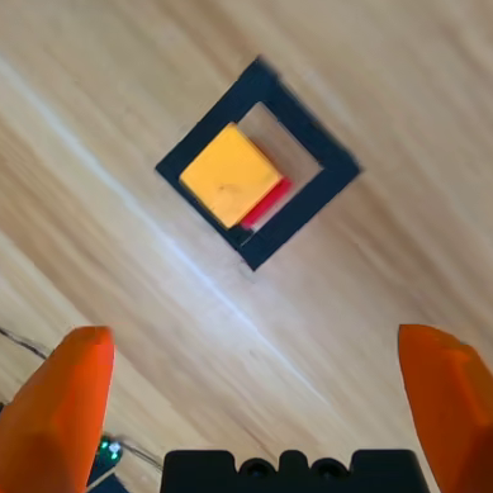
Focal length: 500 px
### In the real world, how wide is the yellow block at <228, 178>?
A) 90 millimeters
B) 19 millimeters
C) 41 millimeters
C)

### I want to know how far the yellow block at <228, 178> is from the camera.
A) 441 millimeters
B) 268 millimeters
B)

